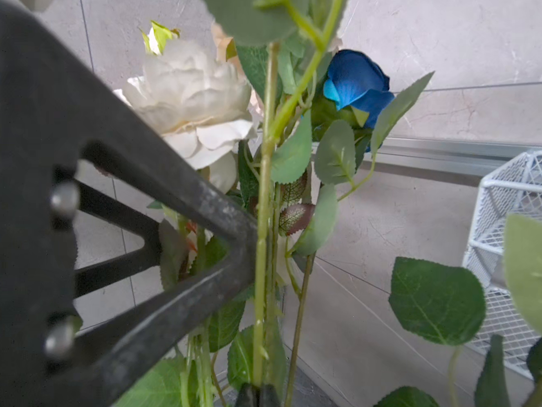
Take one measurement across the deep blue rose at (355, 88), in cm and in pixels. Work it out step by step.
Actual size ≈ 3.6 cm
Endpoints: (341, 109), (375, 63)
Size in the image = √((375 − 341)² + (109 − 63)²) = 57 px
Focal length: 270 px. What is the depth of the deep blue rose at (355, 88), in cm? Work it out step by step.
Depth = focal length × actual size / size in the image = 270 × 3.6 / 57 = 17.1 cm
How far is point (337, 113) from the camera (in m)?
0.170
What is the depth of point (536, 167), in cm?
23.2
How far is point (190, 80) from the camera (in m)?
0.108
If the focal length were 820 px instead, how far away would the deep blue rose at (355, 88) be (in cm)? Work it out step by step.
Depth = focal length × actual size / size in the image = 820 × 3.6 / 57 = 51.8 cm
